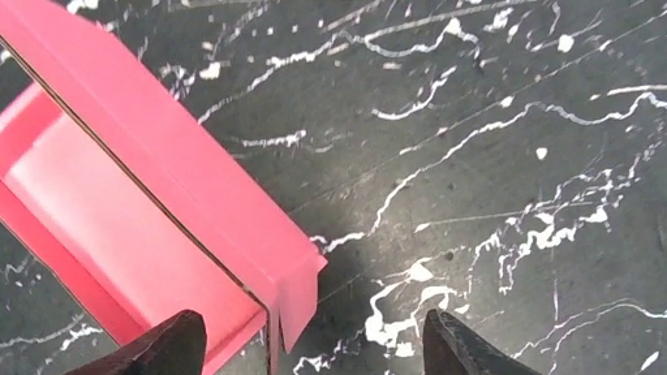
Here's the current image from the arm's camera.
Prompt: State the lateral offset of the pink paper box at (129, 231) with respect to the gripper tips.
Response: Left 8.1 cm

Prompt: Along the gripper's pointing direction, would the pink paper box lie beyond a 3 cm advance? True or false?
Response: True

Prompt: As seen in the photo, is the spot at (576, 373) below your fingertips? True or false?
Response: True

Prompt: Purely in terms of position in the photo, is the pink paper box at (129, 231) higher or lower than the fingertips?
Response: Higher

